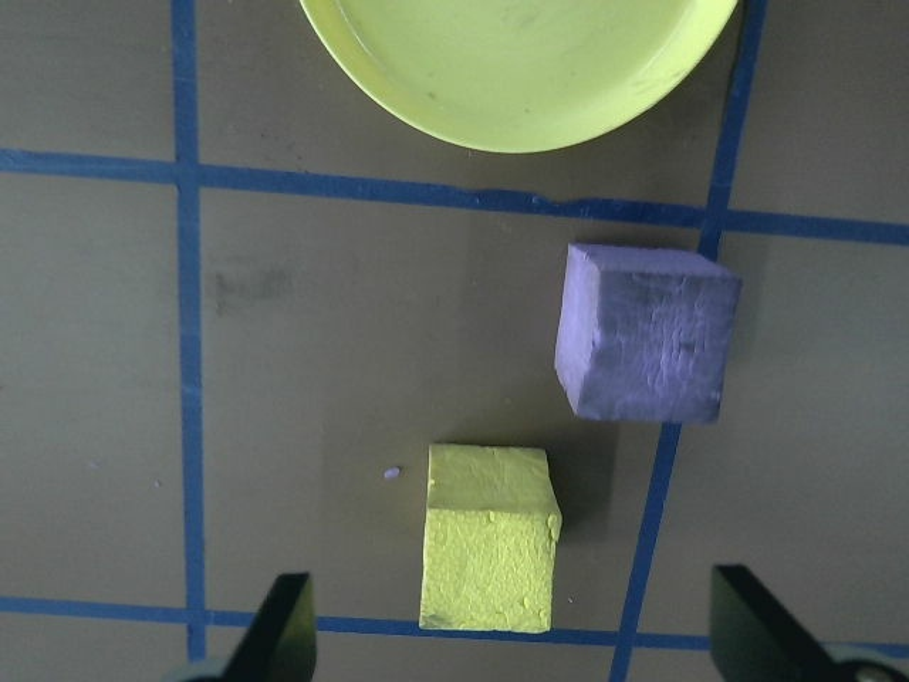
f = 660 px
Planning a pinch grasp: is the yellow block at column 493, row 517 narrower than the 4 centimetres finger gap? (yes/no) No.
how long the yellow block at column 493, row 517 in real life 8.3 centimetres.
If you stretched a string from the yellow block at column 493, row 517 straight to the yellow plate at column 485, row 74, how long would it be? 18.8 centimetres.
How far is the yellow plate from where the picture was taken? 27.9 centimetres.
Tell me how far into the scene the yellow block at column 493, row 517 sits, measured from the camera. 27.8 centimetres.
